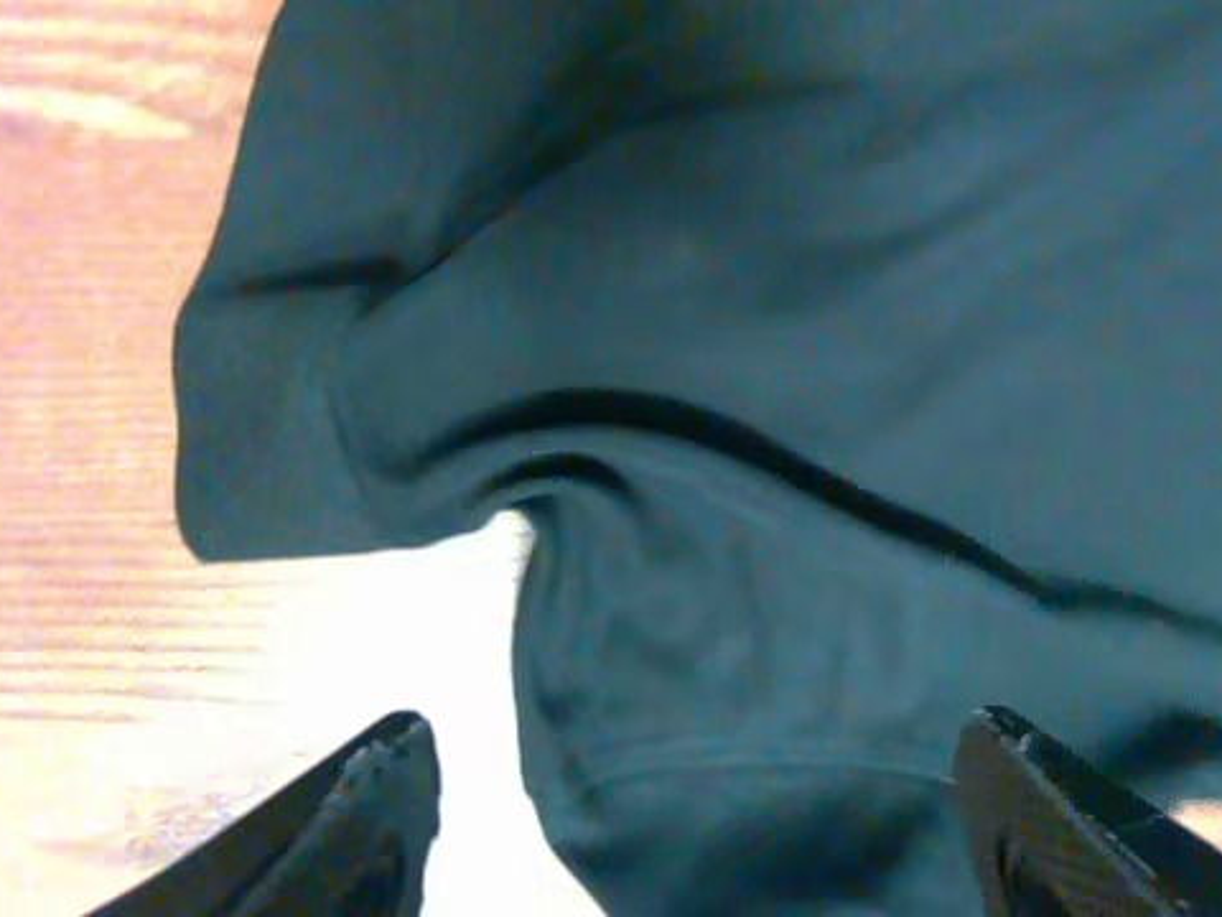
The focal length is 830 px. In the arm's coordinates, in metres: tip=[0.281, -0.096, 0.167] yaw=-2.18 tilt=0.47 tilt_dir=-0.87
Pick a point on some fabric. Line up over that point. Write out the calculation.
Fabric: at (940, 319)
Where the gripper would land: (627, 562)
Error right in the image ≈ 0.103 m
Error up in the image ≈ 0.080 m
Image right, in the arm's axes = (cos(yaw), sin(yaw)) = (cos(-2.18), sin(-2.18)) = (-0.572, -0.820)
Image up, in the arm's axes = (-sin(yaw), cos(yaw)) = (0.820, -0.572)
Move = error right × image right + error up × image up = 0.103 × (-0.572, -0.820) + 0.080 × (0.820, -0.572) = (0.007, -0.130) m
Target = tip + move = (0.281, -0.096) + (0.007, -0.130) = (0.288, -0.226) m
Distance to move = √(0.007² + (-0.130)²) = 0.130 m
Lined up already (within 0.02 m)? 0.130 ≥ 0.02, so no
